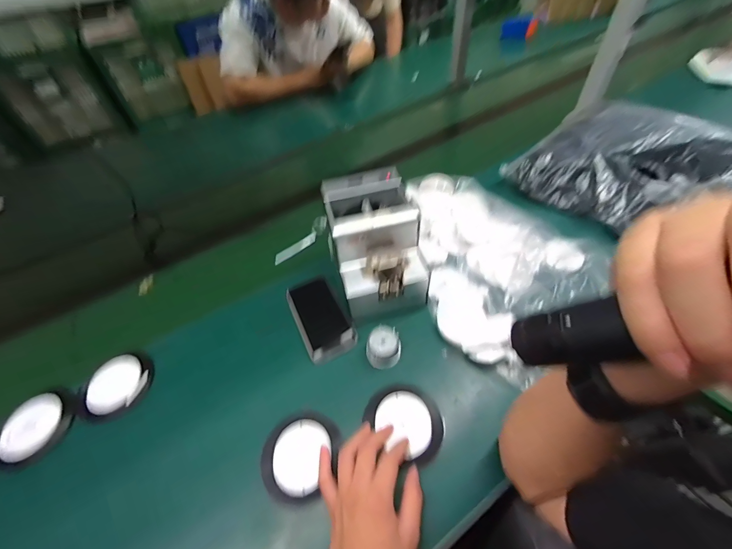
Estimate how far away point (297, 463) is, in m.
0.378
